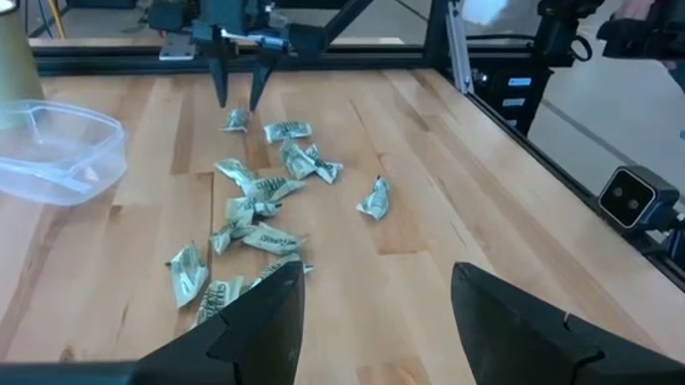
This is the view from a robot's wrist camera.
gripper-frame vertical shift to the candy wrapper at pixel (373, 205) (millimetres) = down: 68
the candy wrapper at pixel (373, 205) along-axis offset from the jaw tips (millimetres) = 253
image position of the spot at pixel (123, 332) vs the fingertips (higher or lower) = lower
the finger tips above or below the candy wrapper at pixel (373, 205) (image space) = below
